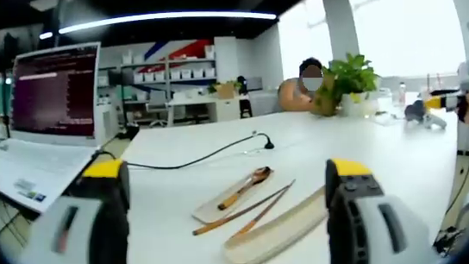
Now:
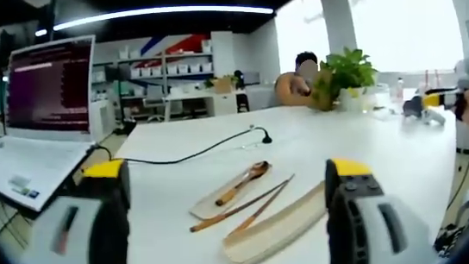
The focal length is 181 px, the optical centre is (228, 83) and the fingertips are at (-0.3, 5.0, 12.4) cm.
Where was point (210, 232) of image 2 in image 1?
[212, 235]
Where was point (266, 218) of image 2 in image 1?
[267, 222]
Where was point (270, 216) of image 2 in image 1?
[271, 220]
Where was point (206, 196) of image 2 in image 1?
[208, 200]
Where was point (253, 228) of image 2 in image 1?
[254, 231]
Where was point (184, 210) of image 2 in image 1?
[186, 213]
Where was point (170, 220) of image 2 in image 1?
[171, 223]
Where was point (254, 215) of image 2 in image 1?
[255, 219]
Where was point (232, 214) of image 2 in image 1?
[234, 218]
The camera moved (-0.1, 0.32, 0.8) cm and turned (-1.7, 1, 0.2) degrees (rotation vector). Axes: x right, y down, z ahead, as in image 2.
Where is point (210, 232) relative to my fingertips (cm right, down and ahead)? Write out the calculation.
Match in image 1: (212, 235)
Lens distortion: too large to triangulate
Estimated depth ~ 20.7 cm
Right of the camera ~ -2.7 cm
Down from the camera ~ 22.8 cm
Offset = (right, down, depth) - fingertips = (-2.7, 22.8, 20.7) - (-0.3, 5.0, 12.4) = (-2.4, 17.8, 8.3) cm
Between the fingers? no
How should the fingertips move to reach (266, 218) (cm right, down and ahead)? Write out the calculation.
Match in image 1: (267, 222)
Lens distortion: too large to triangulate
Estimated depth ~ 23.1 cm
Right of the camera ~ 6.3 cm
Down from the camera ~ 22.1 cm
Offset = (right, down, depth) - fingertips = (6.3, 22.1, 23.1) - (-0.3, 5.0, 12.4) = (6.6, 17.1, 10.7) cm
Between the fingers? no
